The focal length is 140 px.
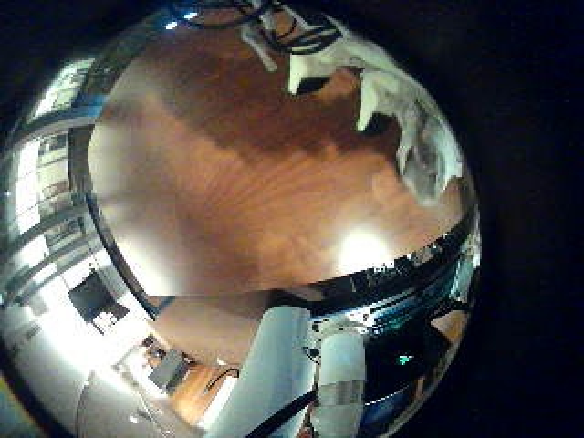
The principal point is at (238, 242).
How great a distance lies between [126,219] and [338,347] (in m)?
0.52

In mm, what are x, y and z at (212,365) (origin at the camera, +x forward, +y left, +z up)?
(3530, 830, -4122)

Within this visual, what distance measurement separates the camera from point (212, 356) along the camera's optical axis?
284.1 cm

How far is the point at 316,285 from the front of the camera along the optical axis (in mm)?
921

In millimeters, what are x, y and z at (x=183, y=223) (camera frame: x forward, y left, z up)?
(195, 81, 29)

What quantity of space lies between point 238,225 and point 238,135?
0.322 feet

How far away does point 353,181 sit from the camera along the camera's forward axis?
0.09 m

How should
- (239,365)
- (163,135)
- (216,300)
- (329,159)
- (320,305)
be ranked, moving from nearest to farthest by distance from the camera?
1. (329,159)
2. (163,135)
3. (320,305)
4. (216,300)
5. (239,365)

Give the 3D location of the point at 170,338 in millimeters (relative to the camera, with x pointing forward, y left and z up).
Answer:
(3795, 2297, -3298)

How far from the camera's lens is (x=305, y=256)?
5.61 inches

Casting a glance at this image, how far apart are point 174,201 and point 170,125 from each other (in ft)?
0.36

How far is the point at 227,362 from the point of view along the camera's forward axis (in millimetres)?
2668

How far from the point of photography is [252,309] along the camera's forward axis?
132.5 cm

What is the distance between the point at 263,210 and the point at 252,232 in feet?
0.10

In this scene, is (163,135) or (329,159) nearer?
(329,159)

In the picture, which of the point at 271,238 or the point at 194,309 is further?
the point at 194,309

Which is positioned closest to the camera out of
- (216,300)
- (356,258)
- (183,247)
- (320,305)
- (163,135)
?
(356,258)

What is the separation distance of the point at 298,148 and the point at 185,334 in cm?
373.1

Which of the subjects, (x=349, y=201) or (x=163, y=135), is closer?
(x=349, y=201)

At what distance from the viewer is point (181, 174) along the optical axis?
0.16 meters

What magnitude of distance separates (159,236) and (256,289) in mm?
194

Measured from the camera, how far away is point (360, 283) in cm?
27.5

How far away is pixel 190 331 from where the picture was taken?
8.000 ft
